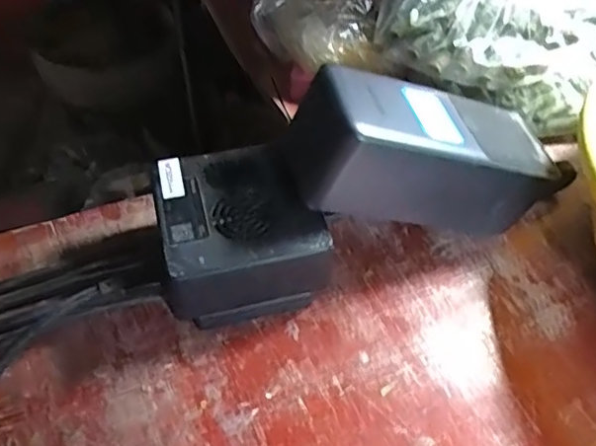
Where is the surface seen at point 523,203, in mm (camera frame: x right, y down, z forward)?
(117, -10, 295)

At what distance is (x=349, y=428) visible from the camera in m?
0.252

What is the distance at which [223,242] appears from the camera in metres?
0.256

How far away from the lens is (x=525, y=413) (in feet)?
0.847

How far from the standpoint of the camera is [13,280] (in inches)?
11.37

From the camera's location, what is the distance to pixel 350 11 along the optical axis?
38.6 centimetres

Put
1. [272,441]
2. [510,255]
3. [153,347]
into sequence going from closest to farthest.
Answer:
[272,441] < [153,347] < [510,255]

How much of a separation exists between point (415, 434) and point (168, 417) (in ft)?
0.362

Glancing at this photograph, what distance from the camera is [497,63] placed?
0.339 metres

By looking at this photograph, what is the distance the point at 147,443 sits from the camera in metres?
0.245

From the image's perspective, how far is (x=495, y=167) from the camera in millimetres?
267

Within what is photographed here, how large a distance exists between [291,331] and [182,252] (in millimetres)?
69

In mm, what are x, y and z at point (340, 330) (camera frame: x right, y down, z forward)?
(21, 54, 282)

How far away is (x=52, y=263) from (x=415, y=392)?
7.63 inches

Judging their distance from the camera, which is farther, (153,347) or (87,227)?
(87,227)

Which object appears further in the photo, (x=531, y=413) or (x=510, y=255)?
(x=510, y=255)

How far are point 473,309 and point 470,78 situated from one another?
14.7 cm

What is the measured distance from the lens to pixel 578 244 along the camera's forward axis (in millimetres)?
318

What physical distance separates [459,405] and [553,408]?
0.043 m

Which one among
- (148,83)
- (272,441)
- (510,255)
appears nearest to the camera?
(272,441)

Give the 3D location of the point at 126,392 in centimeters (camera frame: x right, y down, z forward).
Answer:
(-8.0, 7.8, 25.9)

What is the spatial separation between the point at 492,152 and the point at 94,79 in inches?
40.16

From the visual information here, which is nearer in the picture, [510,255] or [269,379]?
[269,379]
